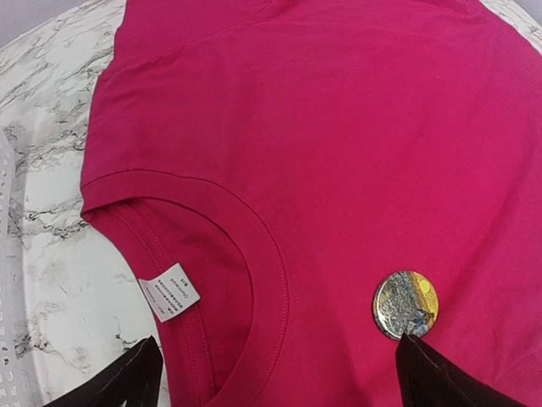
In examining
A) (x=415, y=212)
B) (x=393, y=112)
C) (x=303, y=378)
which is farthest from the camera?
(x=393, y=112)

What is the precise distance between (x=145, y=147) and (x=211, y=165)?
0.172 feet

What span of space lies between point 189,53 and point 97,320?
233 mm

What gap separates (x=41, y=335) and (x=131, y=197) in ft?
0.409

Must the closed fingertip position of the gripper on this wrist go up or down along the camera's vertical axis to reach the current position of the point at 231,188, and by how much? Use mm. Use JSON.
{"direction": "up", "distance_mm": 66}

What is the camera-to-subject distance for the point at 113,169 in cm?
17.7

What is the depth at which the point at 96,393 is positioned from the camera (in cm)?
5.4

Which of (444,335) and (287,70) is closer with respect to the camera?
(444,335)

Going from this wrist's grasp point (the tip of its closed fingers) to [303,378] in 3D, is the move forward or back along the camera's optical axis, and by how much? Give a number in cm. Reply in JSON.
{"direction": "forward", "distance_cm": 4.7}

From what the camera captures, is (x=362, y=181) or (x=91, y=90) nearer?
(x=362, y=181)

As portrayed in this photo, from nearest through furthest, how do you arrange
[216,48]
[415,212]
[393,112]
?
[415,212] → [393,112] → [216,48]

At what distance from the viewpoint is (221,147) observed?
7.52 inches

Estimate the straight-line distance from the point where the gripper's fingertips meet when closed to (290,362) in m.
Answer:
0.060

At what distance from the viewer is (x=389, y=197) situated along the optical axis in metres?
0.182

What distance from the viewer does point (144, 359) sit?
0.081 metres

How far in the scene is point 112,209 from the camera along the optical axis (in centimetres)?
17.2

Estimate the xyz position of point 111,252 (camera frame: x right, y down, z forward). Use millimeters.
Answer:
(-110, 29, 167)

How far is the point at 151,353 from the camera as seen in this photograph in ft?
0.284

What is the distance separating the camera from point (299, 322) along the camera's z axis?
0.498 ft

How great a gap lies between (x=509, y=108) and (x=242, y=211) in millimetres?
300

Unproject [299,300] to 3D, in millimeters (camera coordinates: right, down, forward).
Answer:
(13, 52, 157)

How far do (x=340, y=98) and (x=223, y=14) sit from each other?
6.69 inches

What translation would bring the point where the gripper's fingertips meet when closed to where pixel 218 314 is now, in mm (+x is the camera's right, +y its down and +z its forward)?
(-34, 7, 61)

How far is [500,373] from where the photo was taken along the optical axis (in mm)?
135

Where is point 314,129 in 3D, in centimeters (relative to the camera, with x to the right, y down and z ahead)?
(2.8, -5.8, 20.0)

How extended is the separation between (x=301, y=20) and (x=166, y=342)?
1.013 feet

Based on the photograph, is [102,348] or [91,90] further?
[91,90]
